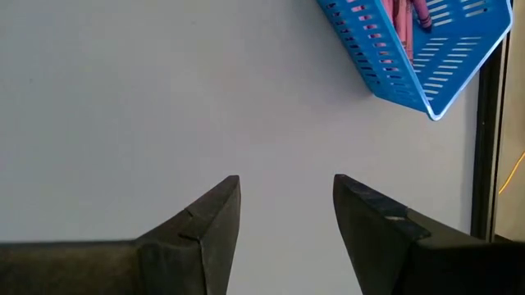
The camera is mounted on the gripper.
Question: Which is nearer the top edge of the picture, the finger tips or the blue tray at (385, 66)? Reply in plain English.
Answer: The blue tray at (385, 66) is nearer the top of the picture than the finger tips.

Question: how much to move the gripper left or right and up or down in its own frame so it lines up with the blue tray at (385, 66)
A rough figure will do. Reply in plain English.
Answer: It's 76 mm right and 43 mm up.

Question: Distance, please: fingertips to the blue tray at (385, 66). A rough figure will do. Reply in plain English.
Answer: It's 130 mm.

